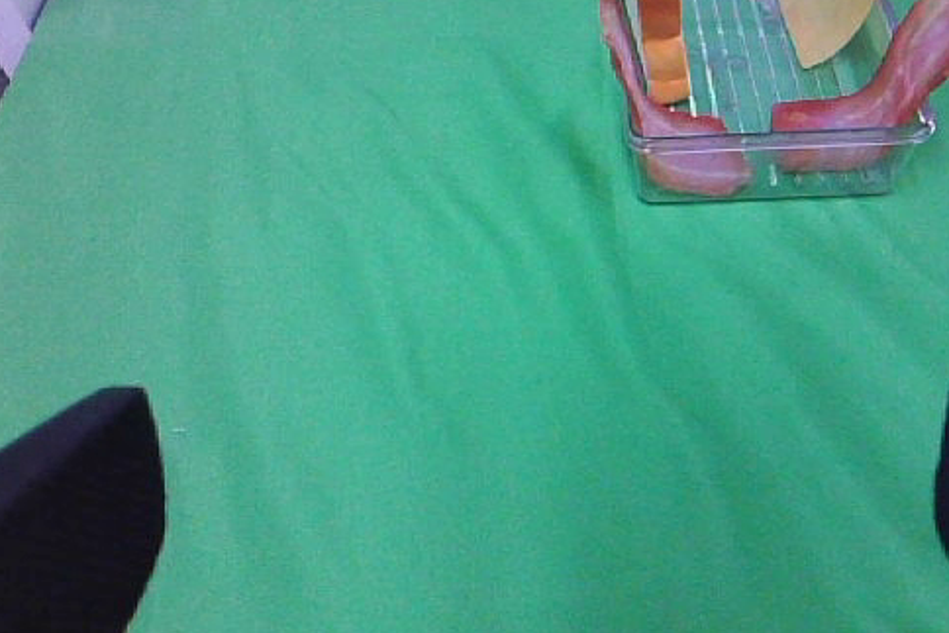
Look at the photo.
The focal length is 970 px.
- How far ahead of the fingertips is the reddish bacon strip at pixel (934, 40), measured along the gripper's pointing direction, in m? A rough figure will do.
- 0.31 metres.
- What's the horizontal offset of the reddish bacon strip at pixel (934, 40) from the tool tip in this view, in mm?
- Right: 172 millimetres.
